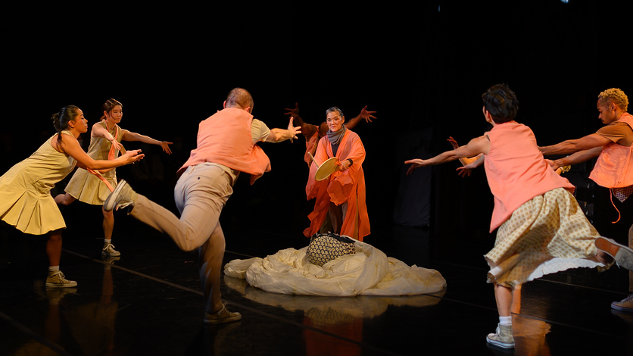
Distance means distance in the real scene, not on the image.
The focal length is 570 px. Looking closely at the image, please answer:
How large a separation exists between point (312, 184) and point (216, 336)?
239cm

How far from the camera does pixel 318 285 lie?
416 cm

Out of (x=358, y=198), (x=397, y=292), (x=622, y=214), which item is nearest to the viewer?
(x=397, y=292)

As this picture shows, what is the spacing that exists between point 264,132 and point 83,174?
3.15m

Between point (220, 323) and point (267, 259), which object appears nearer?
point (220, 323)

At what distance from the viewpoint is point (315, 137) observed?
5.48 m

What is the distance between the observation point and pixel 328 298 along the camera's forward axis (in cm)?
409

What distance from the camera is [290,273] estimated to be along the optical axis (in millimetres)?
4328

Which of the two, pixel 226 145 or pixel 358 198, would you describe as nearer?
pixel 226 145

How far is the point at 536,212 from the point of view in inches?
110

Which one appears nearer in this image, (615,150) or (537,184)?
(537,184)

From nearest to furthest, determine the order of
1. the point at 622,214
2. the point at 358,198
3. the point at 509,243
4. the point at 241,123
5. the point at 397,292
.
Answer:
1. the point at 509,243
2. the point at 241,123
3. the point at 397,292
4. the point at 358,198
5. the point at 622,214

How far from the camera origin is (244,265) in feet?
16.4

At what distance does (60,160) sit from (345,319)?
2.49 m

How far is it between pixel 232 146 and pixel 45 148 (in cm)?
188

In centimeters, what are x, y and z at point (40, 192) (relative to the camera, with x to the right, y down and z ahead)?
(-205, 11, 439)

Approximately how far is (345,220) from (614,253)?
111 inches

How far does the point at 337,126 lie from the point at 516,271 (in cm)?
263

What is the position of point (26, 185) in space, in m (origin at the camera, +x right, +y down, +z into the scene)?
(-2.11, 0.06, 4.32)

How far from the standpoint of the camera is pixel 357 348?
2.91m

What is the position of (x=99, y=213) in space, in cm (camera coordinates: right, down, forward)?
(-360, 61, 973)

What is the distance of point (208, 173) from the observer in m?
3.17

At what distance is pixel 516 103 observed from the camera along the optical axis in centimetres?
292
